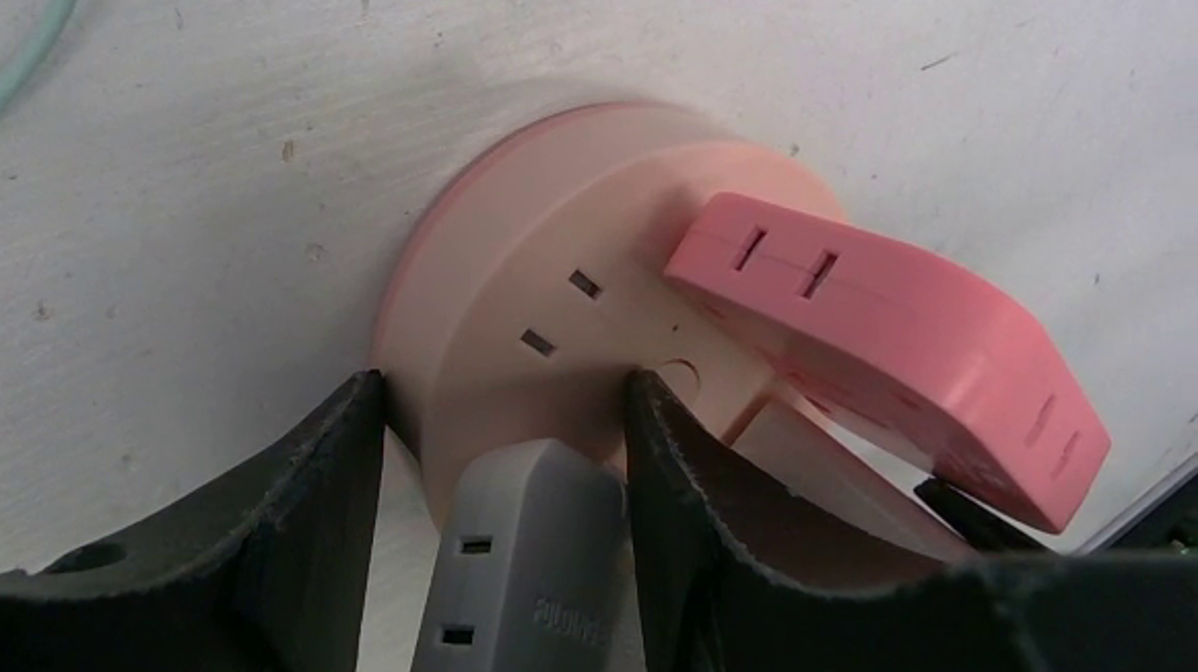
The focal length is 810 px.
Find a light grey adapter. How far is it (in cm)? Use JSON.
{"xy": [508, 592], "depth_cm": 10.9}
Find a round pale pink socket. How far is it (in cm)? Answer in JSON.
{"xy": [539, 262], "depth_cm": 12.8}
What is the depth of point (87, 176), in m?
0.118
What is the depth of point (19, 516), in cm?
13.2
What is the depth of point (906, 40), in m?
0.188
